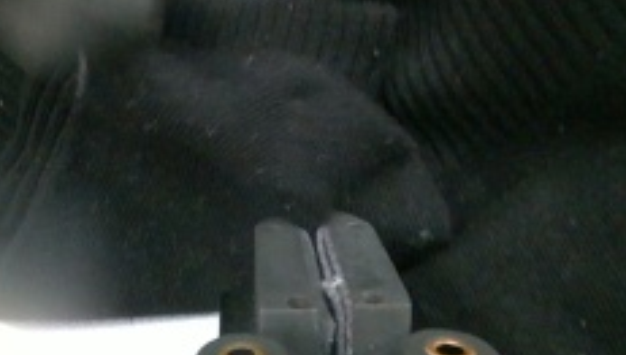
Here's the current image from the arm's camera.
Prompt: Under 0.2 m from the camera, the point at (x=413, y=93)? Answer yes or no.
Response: yes

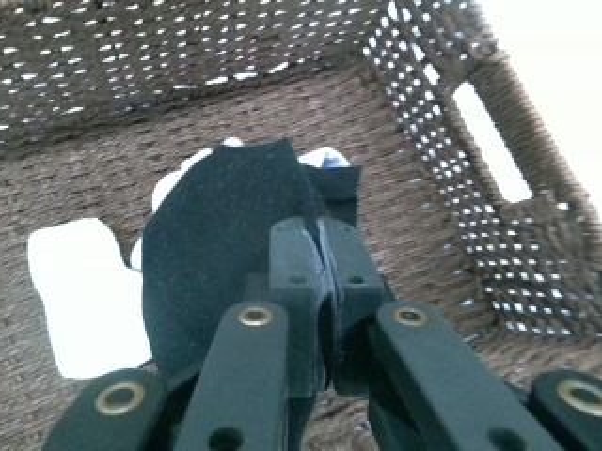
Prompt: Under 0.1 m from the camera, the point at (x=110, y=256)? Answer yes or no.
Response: no

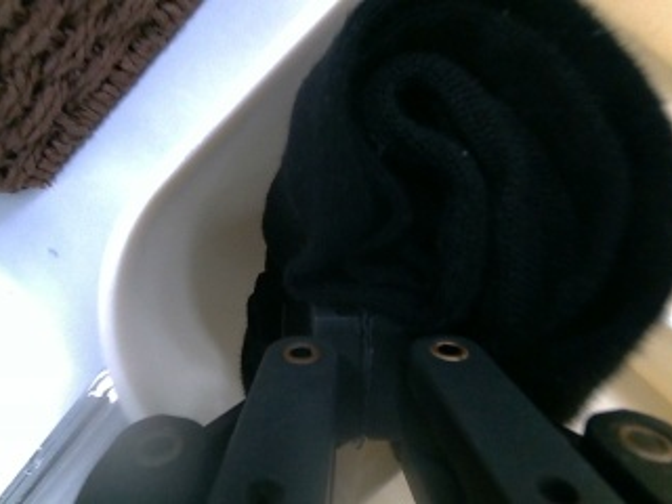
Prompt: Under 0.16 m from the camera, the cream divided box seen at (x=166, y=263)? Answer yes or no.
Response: yes

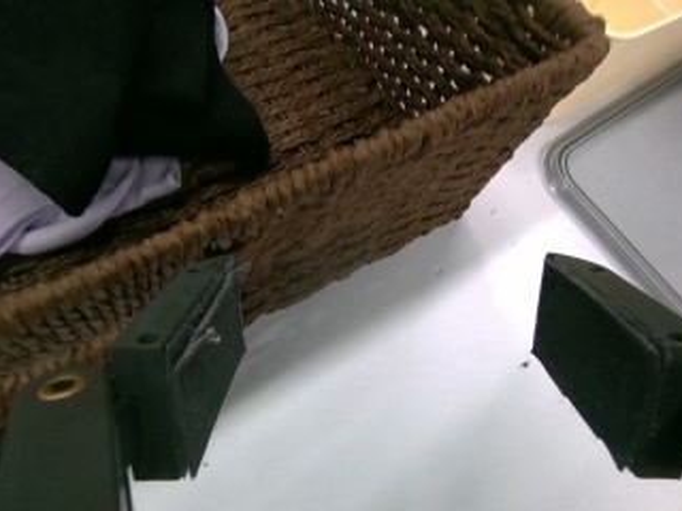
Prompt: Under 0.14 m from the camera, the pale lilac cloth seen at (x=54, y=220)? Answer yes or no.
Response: no

